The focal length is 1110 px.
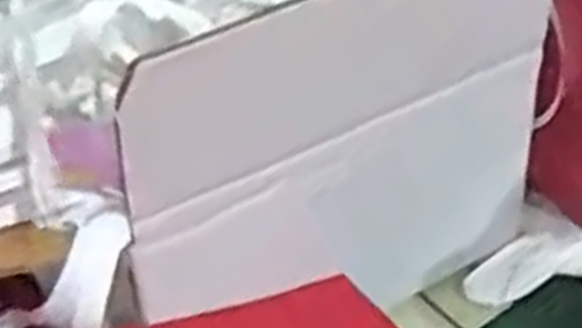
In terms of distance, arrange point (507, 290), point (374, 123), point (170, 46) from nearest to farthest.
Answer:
point (170, 46)
point (374, 123)
point (507, 290)

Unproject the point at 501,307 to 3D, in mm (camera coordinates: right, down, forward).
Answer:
(95, 65, 501)

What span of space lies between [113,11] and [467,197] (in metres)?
0.206

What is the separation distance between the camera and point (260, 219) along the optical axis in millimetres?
422

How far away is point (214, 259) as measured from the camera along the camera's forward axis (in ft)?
1.386

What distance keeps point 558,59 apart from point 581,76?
0.015m

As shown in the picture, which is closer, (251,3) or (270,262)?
(251,3)

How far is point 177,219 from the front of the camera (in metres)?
0.398

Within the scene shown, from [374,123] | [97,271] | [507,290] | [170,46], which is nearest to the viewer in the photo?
[170,46]

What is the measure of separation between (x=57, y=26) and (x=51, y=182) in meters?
0.052

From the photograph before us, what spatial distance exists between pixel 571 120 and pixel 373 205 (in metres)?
0.113

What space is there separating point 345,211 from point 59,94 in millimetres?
132

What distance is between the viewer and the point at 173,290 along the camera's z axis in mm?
415

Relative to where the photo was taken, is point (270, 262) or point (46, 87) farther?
point (270, 262)

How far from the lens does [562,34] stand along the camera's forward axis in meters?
0.482

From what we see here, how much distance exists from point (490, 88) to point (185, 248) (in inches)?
5.49

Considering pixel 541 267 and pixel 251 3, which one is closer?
pixel 251 3

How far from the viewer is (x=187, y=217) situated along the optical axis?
1.316ft

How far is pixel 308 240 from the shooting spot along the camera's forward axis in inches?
17.53

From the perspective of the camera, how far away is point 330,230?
45.0 centimetres

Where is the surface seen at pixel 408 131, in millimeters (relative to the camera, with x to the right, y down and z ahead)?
(47, -13, 439)

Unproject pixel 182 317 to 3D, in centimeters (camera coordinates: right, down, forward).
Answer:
(-4.1, 5.8, 42.0)

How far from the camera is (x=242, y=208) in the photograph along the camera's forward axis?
1.358 ft
